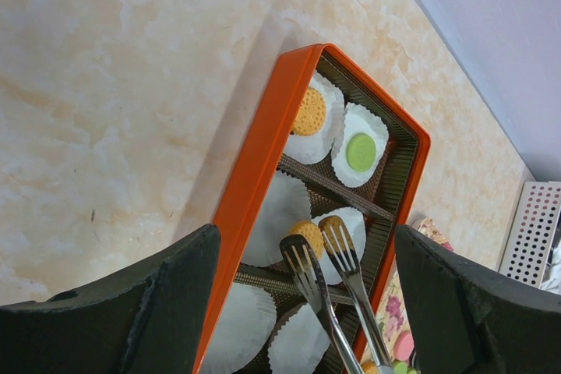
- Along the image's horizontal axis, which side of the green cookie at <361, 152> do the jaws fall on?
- left
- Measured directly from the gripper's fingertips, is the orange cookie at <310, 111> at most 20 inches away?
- yes
